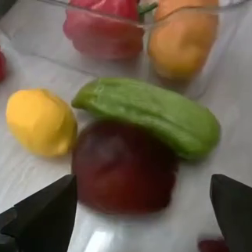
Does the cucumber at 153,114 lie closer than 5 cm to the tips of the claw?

Nope.

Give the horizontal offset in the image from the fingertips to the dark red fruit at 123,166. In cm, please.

left 0.8

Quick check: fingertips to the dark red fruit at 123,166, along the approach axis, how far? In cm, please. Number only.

4.3

